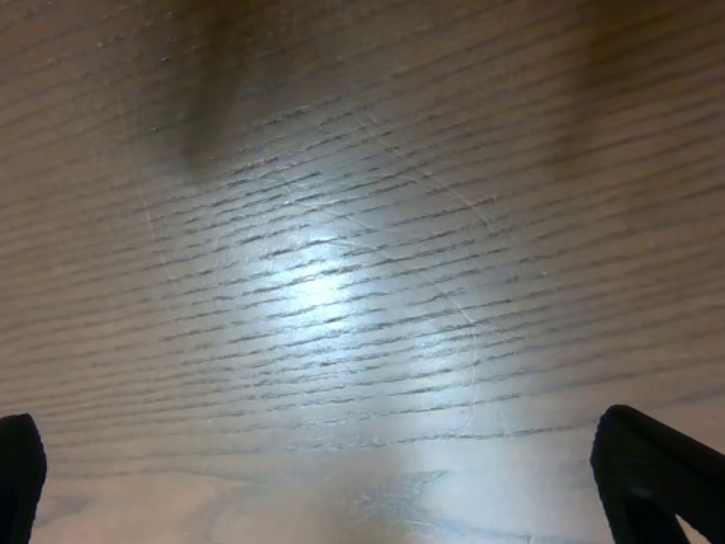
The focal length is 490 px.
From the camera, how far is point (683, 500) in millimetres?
71

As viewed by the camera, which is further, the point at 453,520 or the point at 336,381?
the point at 453,520

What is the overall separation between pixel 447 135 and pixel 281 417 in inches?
4.48

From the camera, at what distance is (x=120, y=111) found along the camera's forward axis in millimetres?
124

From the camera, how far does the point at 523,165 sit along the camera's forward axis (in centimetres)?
12.3

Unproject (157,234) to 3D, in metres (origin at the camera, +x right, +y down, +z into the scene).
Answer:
(-0.061, -0.011, 0.142)

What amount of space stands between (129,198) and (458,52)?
0.318 feet

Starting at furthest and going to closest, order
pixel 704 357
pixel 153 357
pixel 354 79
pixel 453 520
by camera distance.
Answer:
pixel 453 520, pixel 153 357, pixel 704 357, pixel 354 79

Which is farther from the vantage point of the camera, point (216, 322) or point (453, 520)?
point (453, 520)

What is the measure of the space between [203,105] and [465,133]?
6.6 cm

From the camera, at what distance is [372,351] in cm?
15.7

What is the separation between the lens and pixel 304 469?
0.621 ft

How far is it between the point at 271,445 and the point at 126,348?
64mm

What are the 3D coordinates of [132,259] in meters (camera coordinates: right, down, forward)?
(-0.071, -0.004, 0.147)

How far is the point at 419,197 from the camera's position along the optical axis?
130 millimetres

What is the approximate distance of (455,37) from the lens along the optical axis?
0.110m

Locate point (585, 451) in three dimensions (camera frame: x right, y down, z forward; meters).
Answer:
(0.075, 0.061, 0.170)

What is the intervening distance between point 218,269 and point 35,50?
0.241 ft

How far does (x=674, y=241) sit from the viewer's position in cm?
13.0

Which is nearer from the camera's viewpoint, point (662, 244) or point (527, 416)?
point (662, 244)

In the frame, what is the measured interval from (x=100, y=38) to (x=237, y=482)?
0.166 m

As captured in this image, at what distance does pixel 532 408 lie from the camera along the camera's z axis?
163mm

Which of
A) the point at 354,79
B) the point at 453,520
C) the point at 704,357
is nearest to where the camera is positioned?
the point at 354,79
